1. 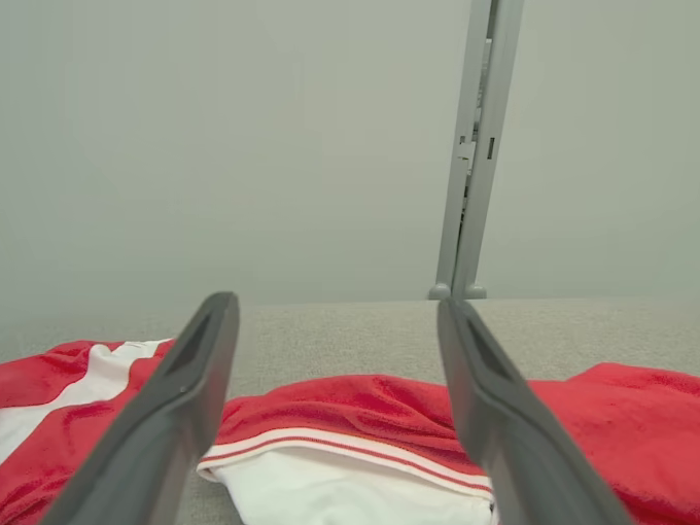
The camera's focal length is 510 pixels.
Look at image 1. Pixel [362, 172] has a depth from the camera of 83.0cm.
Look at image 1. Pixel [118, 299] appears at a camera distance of 84.1cm.
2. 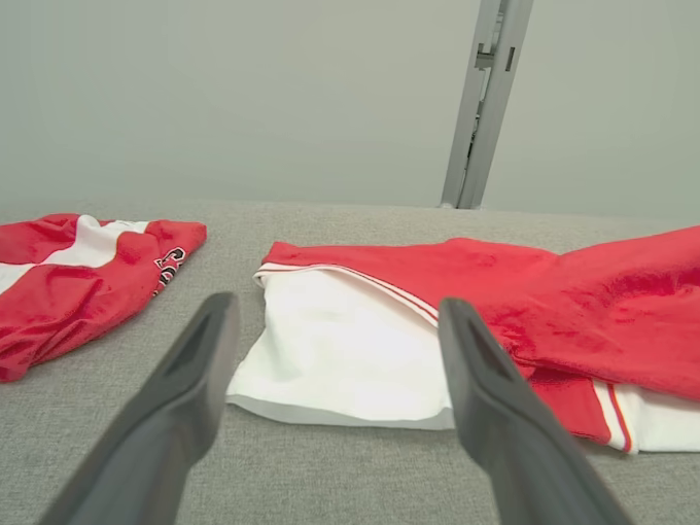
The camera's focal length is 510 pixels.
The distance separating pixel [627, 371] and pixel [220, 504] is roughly 22.7cm.
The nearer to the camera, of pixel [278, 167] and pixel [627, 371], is pixel [627, 371].
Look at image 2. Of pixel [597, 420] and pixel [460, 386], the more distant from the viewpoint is pixel [597, 420].
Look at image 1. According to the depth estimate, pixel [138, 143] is 75.9cm from the camera.
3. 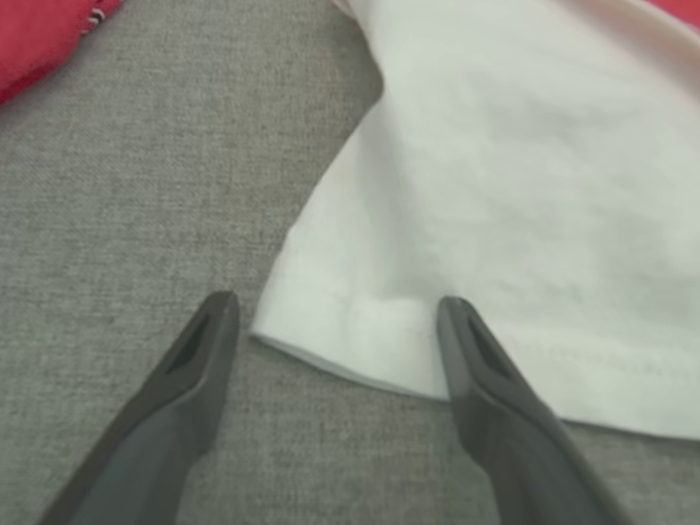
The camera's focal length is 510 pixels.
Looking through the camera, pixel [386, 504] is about 8.8cm away.
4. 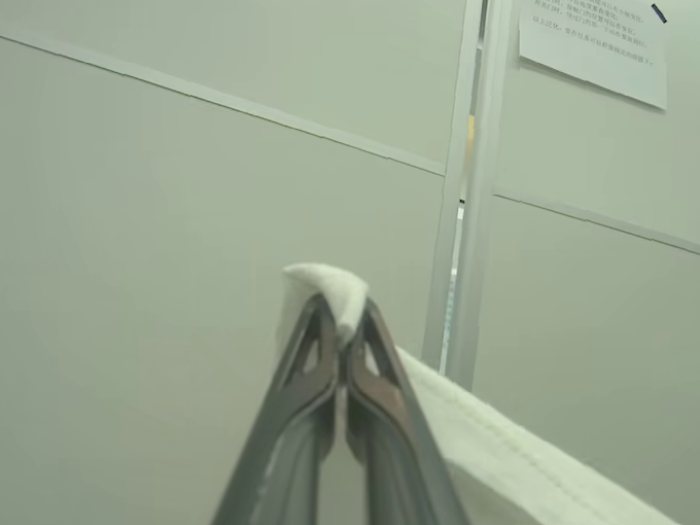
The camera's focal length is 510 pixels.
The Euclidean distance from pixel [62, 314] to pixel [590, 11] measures 77.3cm.
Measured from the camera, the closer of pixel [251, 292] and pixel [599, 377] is pixel [251, 292].
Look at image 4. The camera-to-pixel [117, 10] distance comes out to 49.7cm.
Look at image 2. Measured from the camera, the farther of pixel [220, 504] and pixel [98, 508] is pixel [220, 504].
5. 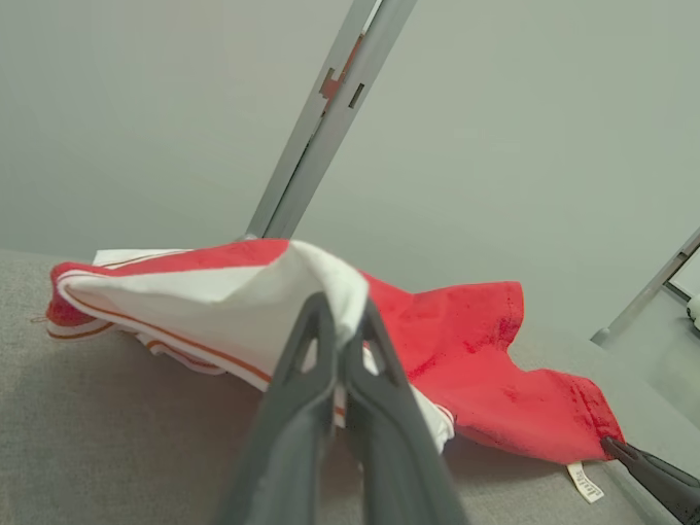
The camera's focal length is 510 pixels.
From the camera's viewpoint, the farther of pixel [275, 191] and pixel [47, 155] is pixel [275, 191].
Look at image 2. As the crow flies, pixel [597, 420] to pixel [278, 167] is 68.1cm.
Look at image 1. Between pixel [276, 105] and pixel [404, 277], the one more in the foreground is pixel [276, 105].
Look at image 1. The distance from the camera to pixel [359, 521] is 23.3cm.
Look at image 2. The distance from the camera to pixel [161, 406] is 7.3cm.
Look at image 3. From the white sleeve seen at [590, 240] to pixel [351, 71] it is 8.0cm.
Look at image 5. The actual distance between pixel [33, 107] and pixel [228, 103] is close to 21.6cm.
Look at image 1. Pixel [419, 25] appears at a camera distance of 76.5cm.
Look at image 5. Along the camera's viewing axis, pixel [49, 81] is 52.4cm out.
